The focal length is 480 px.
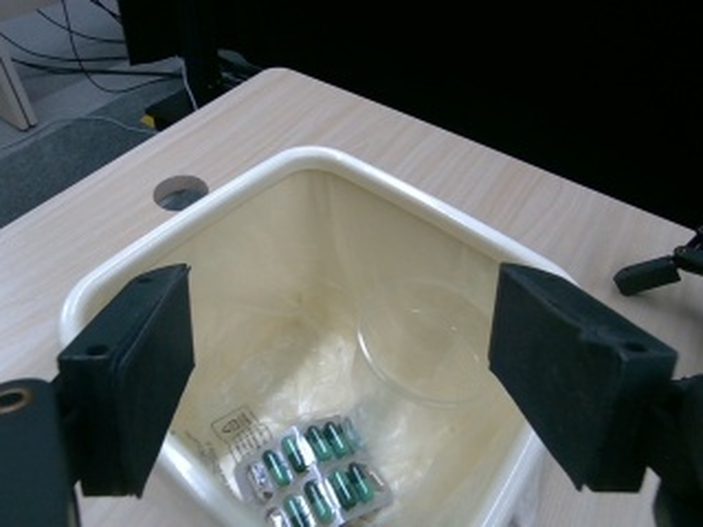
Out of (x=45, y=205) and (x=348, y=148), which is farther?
(x=348, y=148)

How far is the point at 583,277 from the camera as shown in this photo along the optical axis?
0.412 meters

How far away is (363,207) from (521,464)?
0.459 ft

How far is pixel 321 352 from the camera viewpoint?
0.323m

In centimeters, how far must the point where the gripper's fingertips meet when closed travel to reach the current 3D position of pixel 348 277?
17.5

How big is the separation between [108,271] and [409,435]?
0.203m

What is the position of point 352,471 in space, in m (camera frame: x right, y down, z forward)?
(0.000, 0.114, 0.262)

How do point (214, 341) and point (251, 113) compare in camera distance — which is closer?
point (214, 341)

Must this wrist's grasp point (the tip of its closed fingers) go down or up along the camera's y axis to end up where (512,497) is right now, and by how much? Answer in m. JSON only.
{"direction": "down", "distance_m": 0.061}

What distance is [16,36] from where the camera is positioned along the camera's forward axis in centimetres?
183.7

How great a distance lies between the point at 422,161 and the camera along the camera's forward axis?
491 mm

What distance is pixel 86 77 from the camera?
1696mm

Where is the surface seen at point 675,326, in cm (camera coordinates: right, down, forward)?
(24.8, 4.8, 38.9)

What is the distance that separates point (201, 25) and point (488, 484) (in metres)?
1.519

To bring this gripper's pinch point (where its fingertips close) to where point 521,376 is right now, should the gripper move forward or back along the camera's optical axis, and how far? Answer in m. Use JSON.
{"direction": "back", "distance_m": 0.019}

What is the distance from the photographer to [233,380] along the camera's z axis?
308mm

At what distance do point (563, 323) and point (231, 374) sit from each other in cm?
25.7

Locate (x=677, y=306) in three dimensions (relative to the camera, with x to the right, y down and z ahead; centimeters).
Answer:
(25.8, 3.4, 40.2)

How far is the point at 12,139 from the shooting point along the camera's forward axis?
142.4cm

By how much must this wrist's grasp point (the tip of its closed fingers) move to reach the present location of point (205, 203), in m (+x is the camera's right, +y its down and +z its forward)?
(-0.062, -0.034, 0.087)

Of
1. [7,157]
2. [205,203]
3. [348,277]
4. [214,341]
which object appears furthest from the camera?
[7,157]

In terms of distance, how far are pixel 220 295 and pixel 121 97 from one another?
169.7cm

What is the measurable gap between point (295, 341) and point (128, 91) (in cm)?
169.6

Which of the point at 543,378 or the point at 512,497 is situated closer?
the point at 543,378

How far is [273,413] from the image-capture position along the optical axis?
0.973ft

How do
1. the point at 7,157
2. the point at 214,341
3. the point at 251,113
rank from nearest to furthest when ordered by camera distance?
the point at 214,341, the point at 251,113, the point at 7,157

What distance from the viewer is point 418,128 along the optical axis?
0.529m
